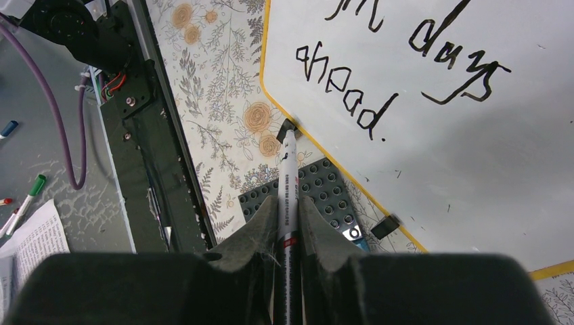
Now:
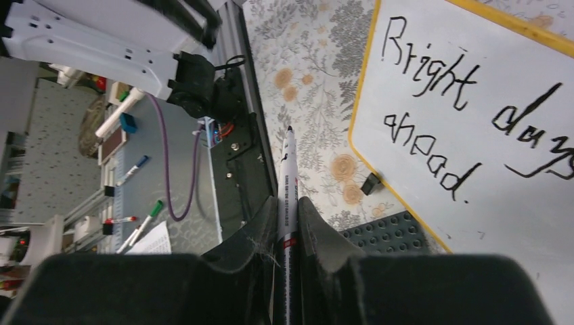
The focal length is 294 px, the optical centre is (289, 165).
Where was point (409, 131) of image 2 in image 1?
[323, 65]
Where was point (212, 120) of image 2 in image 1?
[99, 72]
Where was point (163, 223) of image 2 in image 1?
[50, 201]
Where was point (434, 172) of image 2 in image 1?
[350, 111]
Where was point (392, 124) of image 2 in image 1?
[304, 59]
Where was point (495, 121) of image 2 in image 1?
[412, 40]
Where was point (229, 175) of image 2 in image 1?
[127, 136]
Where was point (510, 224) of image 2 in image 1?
[426, 158]
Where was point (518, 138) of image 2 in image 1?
[435, 58]
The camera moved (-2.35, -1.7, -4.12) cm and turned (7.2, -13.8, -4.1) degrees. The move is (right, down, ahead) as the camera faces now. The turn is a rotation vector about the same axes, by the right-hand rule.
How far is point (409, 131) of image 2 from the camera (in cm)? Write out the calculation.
Same point in image 1: (323, 65)
Lens distortion: small
Corrected for the turn = (323, 65) rotated by (-7.2, 13.8, 4.1) degrees = (402, 105)
Disparity in y = 105 - 131 = -26 px
Pixels from centre = 105 - 165 = -60 px
Depth = (focal length * move down - pixels from centre * move ahead) / disparity = (294 * (-1.7) - (-60) * (-4.12)) / (-26) = (-499.8 - 247.2) / (-26) = -747 / (-26) = 28.7 cm
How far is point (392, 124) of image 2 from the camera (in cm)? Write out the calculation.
Same point in image 1: (304, 59)
Lens distortion: small
Corrected for the turn = (304, 59) rotated by (-7.2, 13.8, 4.1) degrees = (382, 99)
Disparity in y = 99 - 124 = -25 px
Pixels from centre = 99 - 165 = -66 px
Depth = (focal length * move down - pixels from centre * move ahead) / disparity = (294 * (-1.7) - (-66) * (-4.12)) / (-25) = (-499.8 - 271.92) / (-25) = -771.72 / (-25) = 30.9 cm
